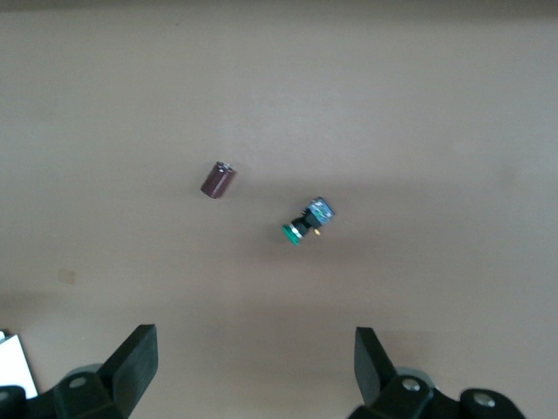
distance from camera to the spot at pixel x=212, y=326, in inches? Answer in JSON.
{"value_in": 23}
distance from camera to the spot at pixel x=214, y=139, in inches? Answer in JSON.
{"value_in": 20}
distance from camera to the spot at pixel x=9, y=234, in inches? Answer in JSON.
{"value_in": 22}
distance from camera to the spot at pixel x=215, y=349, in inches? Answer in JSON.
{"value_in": 23}
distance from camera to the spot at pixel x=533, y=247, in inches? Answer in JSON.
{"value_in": 20}
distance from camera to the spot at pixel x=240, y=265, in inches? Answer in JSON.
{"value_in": 22}
